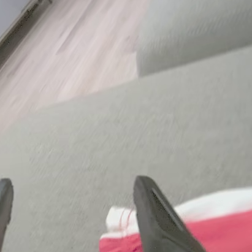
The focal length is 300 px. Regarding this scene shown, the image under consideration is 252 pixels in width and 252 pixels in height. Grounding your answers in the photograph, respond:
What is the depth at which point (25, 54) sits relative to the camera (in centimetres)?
227.6

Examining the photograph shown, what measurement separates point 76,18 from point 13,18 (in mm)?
765

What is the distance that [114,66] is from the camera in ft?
4.384

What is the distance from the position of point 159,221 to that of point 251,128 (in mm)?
172

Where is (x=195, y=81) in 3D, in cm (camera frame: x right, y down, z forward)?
(6.6, -4.2, 32.0)

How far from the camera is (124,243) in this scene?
15.0 centimetres

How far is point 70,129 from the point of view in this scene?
1.249ft

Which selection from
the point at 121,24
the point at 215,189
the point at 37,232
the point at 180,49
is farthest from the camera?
the point at 121,24

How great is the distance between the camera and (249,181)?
200mm

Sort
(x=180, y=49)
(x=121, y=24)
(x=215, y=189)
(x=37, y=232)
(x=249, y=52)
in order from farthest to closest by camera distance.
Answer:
(x=121, y=24), (x=180, y=49), (x=249, y=52), (x=37, y=232), (x=215, y=189)

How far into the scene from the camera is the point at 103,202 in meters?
0.248

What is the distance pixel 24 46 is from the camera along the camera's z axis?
8.165 feet

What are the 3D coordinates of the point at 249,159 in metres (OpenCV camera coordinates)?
(0.079, 0.023, 0.213)

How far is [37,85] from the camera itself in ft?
5.529

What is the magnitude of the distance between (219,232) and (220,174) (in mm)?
86

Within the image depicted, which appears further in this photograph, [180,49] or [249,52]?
[180,49]

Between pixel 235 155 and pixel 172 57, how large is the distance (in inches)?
12.73

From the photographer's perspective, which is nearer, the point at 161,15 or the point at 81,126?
the point at 81,126

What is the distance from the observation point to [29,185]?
12.99 inches

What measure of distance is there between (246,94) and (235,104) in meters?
0.014

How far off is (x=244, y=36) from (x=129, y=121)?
237mm

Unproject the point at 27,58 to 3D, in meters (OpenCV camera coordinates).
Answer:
(-0.718, -0.495, 2.183)

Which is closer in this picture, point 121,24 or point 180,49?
point 180,49
